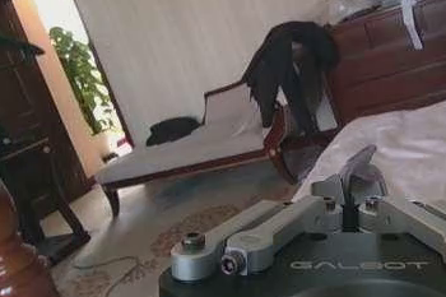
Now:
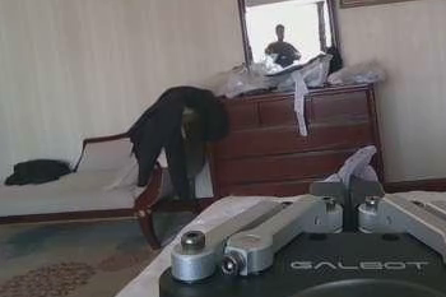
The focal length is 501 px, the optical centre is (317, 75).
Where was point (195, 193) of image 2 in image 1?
[318, 126]
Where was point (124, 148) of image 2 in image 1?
[243, 94]
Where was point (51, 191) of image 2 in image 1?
[187, 146]
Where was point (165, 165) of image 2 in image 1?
[284, 102]
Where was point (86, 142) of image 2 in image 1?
[206, 95]
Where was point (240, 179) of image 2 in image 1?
[360, 104]
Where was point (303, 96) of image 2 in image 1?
[412, 7]
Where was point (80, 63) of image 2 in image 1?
[185, 21]
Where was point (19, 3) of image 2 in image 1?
out of view
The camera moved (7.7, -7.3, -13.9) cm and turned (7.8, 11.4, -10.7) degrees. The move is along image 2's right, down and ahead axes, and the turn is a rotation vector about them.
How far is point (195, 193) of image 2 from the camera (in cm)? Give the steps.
In image 1: (318, 126)
Lens distortion: small
Without the rotation = (318, 126) rotated by (-7.8, -11.4, 10.7) degrees = (200, 188)
Disparity in x = 200 - 195 = 5 px, too small to triangulate
Depth by eye ~ 354.7 cm
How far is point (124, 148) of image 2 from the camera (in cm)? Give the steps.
In image 1: (243, 94)
Lens distortion: small
Without the rotation = (243, 94) rotated by (-7.8, -11.4, 10.7) degrees = (126, 141)
Disparity in y = 141 - 148 = -7 px, too small to triangulate
Depth by eye ~ 388.4 cm
